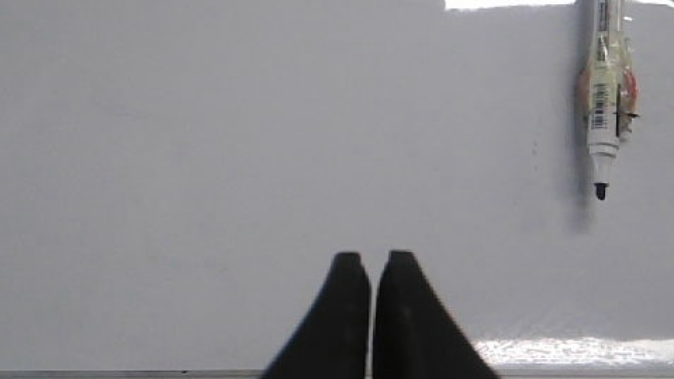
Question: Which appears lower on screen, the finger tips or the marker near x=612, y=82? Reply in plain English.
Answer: The finger tips are lower in the 2D image.

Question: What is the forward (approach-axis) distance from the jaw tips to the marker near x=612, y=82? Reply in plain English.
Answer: The gripper's remaining advance to be level with the marker near x=612, y=82 is 0.228 meters.

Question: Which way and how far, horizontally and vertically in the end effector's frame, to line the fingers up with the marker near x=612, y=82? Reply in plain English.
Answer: To line the gripper up with the marker near x=612, y=82 in its own frame, it should move 0.122 meters right and 0.039 meters down.

